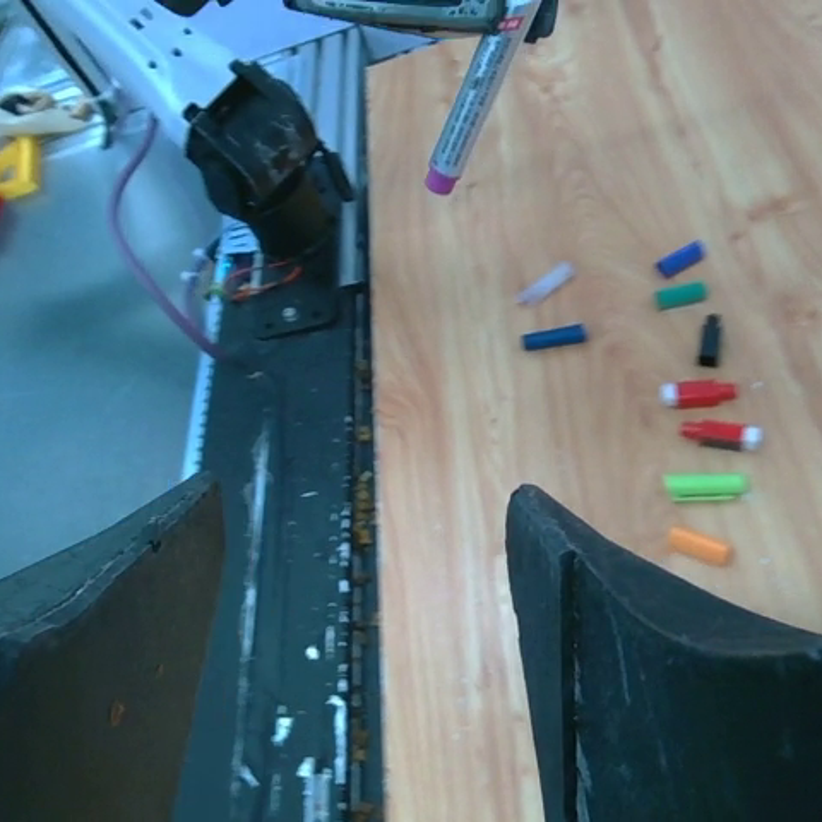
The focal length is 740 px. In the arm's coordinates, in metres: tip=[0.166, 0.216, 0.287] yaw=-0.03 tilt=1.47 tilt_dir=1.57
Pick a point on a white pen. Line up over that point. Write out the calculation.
White pen: pixel (499, 47)
Spot straight below the gripper: (551, 734)
Error right in the image: about 0.040 m (measured parallel to the ground, though from here the point appears left of the landing spot)
Error up in the image: about 0.121 m
Image right, in the arm's axes = (cos(yaw), sin(yaw)) = (cos(-0.03), sin(-0.03)) = (1.000, -0.030)
Image up, in the arm's axes = (-sin(yaw), cos(yaw)) = (0.030, 1.000)
Move = error right * image right + error up * image up = 0.040 * (1.000, -0.030) + 0.121 * (0.030, 1.000) = (0.044, 0.120) m
Target = tip + move = (0.166, 0.216) + (0.044, 0.120) = (0.210, 0.336) m
Distance to move = sqrt(0.044^2 + 0.120^2) = 0.128 m
Lined up before the move (within 0.02 m)? 0.128 >= 0.02, so no
